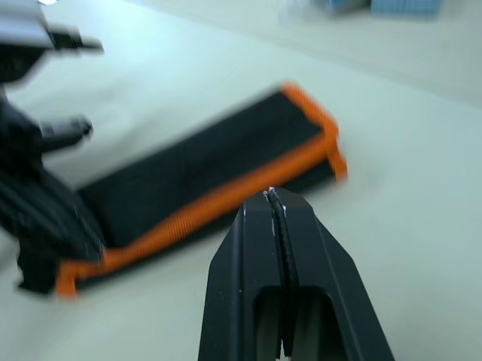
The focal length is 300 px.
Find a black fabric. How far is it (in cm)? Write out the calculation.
Pixel: (136, 197)
Endpoints: (99, 219), (299, 110)
Size in the image = √((299 - 99)² + (219 - 110)²) = 228 px
Physical size ≈ 14.3 cm
Depth = focal length × physical size / size in the image = 300 × 14.3 / 228 = 18.8 cm
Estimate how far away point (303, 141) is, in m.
0.18
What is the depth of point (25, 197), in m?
0.14
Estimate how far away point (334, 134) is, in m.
0.17
